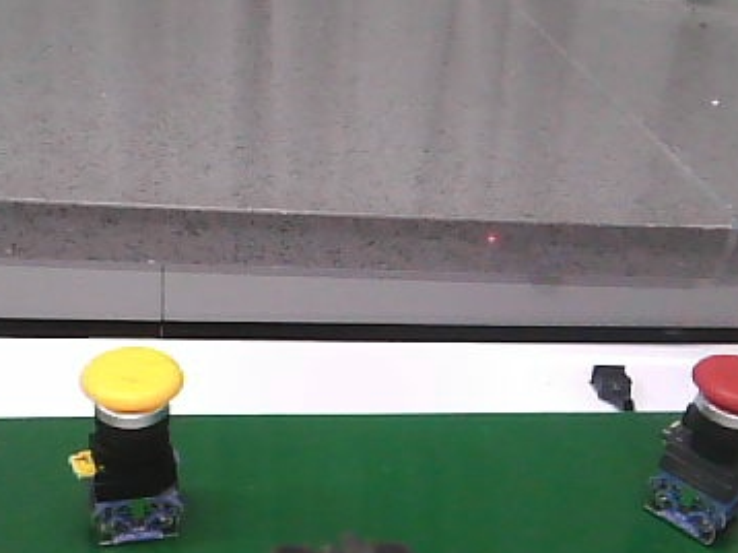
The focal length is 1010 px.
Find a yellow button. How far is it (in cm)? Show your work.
Location: (137, 378)
Edges: (81, 380), (182, 380)
Size in the image = 182 - 81 = 101 px
Actual size ≈ 3.7 cm
Depth = focal length * actual size / size in the image = 1010 * 3.7 / 101 = 37.0 cm
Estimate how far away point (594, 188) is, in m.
0.688
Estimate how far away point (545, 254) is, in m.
0.657
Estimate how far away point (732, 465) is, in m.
0.418
